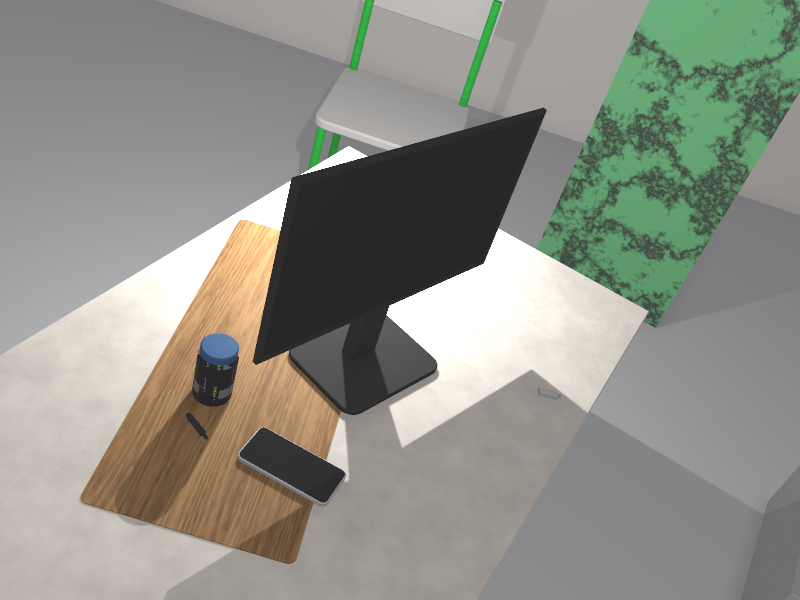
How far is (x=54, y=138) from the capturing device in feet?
9.483

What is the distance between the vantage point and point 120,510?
1120 mm

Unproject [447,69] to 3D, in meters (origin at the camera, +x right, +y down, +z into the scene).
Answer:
(0.212, -1.027, 3.820)

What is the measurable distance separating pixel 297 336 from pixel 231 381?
0.418 ft

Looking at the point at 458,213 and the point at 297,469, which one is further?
the point at 458,213

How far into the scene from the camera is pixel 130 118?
10.176ft

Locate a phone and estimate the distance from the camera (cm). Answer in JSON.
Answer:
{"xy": [292, 466], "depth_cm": 123.5}

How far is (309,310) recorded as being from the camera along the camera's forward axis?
1212 millimetres

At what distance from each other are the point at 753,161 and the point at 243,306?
174.7cm

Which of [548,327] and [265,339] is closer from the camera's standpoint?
[265,339]

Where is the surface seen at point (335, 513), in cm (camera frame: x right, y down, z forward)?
(-9.1, 30.0, 120.5)

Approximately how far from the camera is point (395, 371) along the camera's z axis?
4.710 feet

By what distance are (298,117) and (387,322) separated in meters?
2.080

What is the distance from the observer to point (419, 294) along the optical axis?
1.627 meters

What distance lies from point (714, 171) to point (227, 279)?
5.611 feet

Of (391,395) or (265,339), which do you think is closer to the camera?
(265,339)

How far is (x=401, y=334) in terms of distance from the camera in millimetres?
1510

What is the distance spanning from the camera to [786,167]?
3804mm
